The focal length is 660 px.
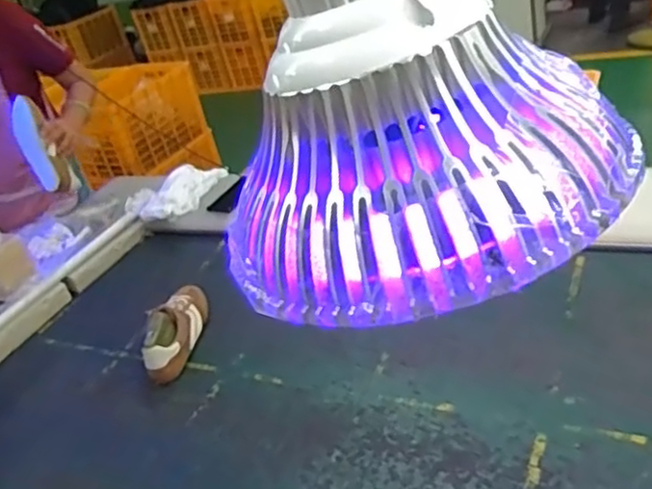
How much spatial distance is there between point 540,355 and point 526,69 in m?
0.956

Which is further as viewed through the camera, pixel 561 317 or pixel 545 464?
pixel 561 317

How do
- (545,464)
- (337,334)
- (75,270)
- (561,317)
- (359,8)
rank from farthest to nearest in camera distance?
(75,270)
(337,334)
(561,317)
(545,464)
(359,8)

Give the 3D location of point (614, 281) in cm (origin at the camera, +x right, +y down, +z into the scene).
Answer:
(50.7, 6.5, 115.8)

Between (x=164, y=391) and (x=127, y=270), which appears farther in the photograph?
(x=127, y=270)

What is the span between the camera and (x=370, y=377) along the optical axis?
1090 mm

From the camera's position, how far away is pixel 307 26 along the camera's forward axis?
165 mm

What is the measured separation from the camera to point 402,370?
3.580ft

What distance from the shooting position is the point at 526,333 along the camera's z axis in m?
1.098

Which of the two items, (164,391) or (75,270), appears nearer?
(164,391)

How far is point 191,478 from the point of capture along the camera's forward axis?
1.026m

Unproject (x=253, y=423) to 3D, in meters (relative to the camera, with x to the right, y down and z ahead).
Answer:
(-0.119, 0.294, 1.084)

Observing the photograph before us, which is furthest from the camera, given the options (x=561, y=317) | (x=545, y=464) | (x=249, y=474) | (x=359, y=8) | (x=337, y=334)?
(x=337, y=334)

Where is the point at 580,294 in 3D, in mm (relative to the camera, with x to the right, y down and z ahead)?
(445, 87, 1154)

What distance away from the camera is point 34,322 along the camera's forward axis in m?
1.483

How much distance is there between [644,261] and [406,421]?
0.542 m

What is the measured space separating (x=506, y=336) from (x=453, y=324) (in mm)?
97

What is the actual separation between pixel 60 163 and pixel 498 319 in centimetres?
113.9

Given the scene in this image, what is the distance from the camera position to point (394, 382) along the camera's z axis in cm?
106.9

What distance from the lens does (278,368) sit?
3.869ft

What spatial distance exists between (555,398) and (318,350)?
0.416 metres

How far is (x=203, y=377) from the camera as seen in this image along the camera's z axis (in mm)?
1204

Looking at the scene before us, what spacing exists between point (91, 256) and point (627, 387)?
1.228m
